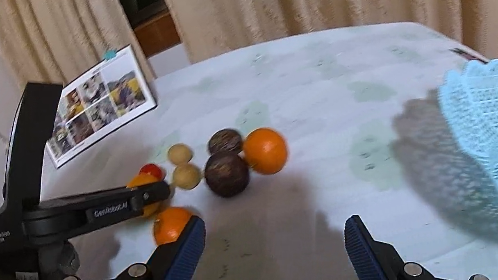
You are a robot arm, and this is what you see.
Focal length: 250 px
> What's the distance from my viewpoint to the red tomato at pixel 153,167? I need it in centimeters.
From the viewpoint of this photo, the red tomato at pixel 153,167 is 25.1 centimeters away.
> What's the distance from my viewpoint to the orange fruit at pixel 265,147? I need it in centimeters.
From the viewpoint of this photo, the orange fruit at pixel 265,147 is 20.3 centimeters away.
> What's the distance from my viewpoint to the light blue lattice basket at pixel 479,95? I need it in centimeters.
From the viewpoint of this photo, the light blue lattice basket at pixel 479,95 is 17.4 centimeters away.
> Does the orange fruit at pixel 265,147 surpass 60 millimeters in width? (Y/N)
N
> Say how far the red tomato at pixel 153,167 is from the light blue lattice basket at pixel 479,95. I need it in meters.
Measured in 3D, the distance from the red tomato at pixel 153,167 to the light blue lattice basket at pixel 479,95 is 0.341 meters.
